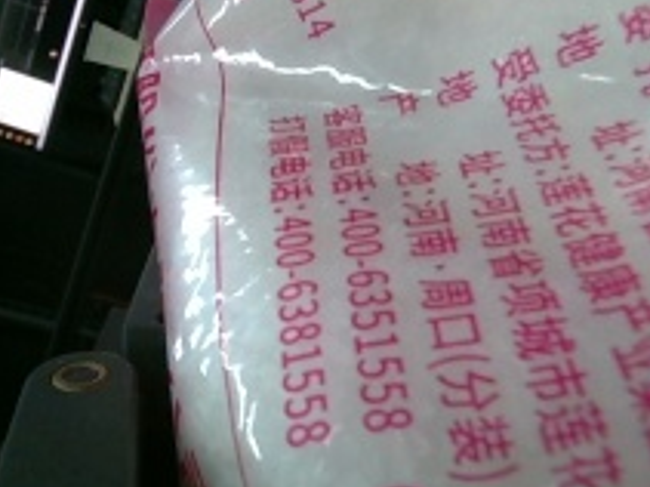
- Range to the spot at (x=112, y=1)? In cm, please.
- 140.5 centimeters
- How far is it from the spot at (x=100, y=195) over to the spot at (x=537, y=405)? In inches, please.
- 42.8 inches
